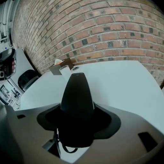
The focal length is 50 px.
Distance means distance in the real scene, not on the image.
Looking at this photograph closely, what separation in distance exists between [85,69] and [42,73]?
1.069 meters

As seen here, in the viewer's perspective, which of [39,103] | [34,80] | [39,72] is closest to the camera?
[39,103]

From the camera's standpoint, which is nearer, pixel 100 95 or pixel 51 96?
pixel 100 95

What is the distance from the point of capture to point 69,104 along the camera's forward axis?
0.301 ft

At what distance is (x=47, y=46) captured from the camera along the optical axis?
39.8 centimetres

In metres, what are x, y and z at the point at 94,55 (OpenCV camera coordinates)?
(0.105, -0.213, 0.356)

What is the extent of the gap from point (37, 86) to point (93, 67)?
57.2cm

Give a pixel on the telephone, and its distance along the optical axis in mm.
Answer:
(77, 105), 91 mm

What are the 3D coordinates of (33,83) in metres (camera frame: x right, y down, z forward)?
(-0.764, 0.032, 0.568)

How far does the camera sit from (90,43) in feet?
0.978

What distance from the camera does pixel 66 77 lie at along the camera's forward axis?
10.92 inches

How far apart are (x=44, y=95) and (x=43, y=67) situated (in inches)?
28.56

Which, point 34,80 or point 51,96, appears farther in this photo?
point 34,80

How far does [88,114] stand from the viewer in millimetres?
81

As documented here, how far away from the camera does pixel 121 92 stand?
0.142 meters

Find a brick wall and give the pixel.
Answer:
[105,32]

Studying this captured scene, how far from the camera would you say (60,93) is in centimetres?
22.7

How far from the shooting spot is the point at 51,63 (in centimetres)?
56.9

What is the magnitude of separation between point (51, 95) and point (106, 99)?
261mm
